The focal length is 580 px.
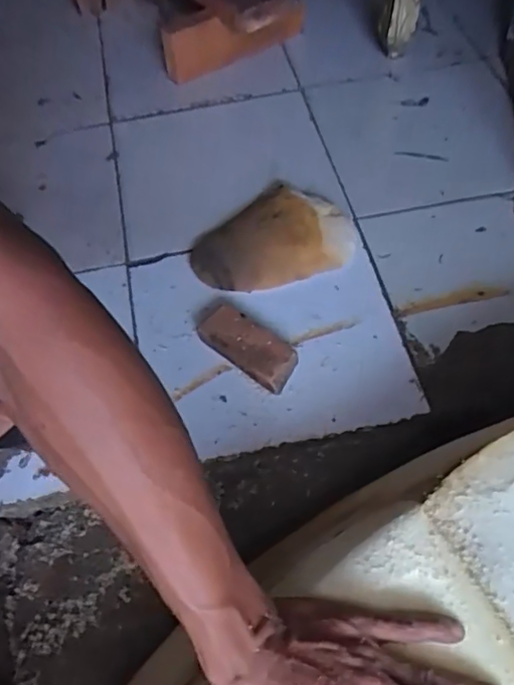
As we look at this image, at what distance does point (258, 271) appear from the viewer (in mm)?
693

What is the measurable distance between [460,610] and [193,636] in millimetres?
183

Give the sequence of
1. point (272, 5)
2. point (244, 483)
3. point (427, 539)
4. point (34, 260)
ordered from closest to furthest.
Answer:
point (34, 260) → point (427, 539) → point (244, 483) → point (272, 5)

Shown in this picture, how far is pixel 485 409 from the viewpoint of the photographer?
0.59 meters

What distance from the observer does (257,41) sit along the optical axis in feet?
2.99

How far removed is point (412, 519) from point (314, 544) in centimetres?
7.7

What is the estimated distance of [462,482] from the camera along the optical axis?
0.43 metres

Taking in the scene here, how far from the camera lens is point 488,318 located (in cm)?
66.6

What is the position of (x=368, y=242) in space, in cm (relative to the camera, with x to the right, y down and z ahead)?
(13.8, -12.2, 73.0)

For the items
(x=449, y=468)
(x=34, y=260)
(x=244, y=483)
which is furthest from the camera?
(x=244, y=483)

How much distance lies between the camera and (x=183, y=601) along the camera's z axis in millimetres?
316

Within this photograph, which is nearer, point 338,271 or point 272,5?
point 338,271

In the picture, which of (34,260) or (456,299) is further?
(456,299)

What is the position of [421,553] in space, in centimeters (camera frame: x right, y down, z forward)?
(11.7, 15.0, 40.2)

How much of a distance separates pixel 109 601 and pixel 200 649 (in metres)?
0.23

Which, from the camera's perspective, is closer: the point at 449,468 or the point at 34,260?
the point at 34,260

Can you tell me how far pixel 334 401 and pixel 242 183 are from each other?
41.9 cm

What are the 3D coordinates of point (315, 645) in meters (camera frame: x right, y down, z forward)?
(0.035, 0.182, 0.337)

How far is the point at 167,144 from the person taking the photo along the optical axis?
0.90 m

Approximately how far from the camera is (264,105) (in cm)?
89.3

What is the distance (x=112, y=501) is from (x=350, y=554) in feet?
0.62

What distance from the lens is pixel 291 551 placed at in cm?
44.4

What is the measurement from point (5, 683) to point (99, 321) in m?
0.37
